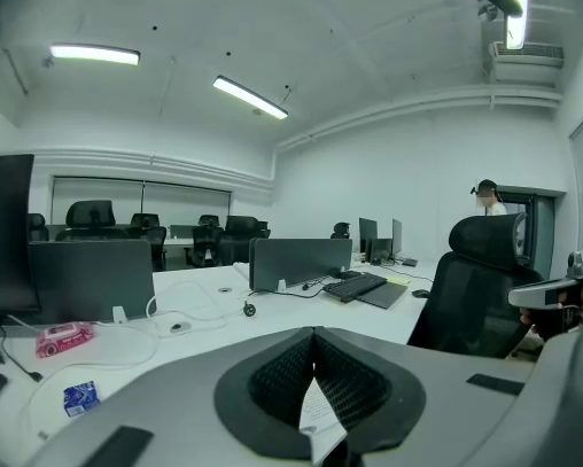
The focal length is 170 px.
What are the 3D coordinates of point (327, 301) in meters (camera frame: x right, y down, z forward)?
(0.153, 0.294, 0.703)

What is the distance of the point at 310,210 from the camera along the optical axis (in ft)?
10.953

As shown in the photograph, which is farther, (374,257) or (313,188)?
(313,188)

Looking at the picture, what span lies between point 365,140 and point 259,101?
1.755 m

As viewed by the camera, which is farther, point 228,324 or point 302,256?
point 302,256

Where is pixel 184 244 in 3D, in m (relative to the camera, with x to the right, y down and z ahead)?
(-1.819, 0.178, 2.736)

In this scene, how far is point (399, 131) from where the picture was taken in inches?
84.02

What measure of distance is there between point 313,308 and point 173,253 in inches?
116.92

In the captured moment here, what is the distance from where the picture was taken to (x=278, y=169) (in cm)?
409.7

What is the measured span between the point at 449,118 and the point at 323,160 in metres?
2.218

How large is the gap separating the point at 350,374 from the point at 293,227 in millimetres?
3590

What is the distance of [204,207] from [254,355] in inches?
157.33

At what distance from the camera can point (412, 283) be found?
0.901m

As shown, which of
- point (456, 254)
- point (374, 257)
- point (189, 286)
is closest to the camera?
point (456, 254)

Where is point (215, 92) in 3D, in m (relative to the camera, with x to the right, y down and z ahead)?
(-1.316, -2.342, 2.374)

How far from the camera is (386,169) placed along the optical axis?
90.71 inches

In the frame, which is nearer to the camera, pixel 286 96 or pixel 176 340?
pixel 176 340

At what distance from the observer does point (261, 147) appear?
11.816 feet

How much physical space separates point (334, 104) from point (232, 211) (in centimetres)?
300.6

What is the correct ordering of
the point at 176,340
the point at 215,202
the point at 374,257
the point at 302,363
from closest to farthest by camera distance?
the point at 302,363, the point at 176,340, the point at 374,257, the point at 215,202

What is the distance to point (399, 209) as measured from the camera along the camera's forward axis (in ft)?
7.063

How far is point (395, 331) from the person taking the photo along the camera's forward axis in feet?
1.458

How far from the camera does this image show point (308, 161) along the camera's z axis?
343.1 cm
